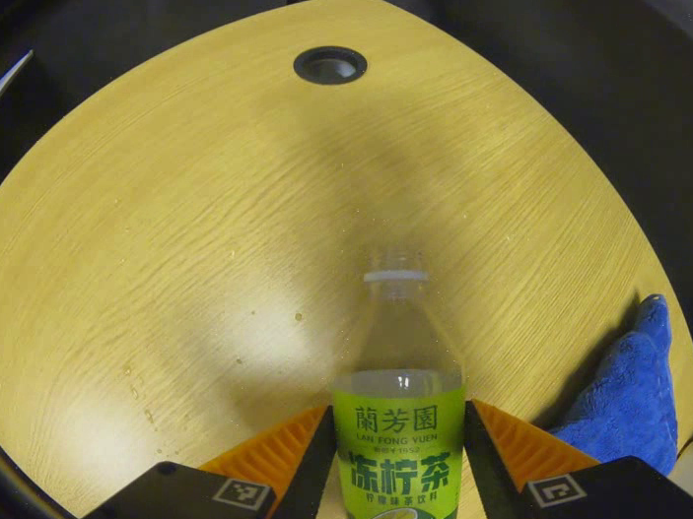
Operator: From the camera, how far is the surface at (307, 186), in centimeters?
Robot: Roughly 15.8 centimeters from the viewpoint.
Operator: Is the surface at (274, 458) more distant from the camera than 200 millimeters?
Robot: No.
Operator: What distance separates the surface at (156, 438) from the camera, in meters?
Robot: The depth is 0.120 meters.
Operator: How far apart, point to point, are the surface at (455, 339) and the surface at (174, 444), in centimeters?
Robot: Looks like 16.6 centimeters.
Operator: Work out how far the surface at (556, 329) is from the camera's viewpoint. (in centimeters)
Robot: About 16.0 centimeters.
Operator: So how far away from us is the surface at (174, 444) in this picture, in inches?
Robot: Somewhere near 4.7 inches.
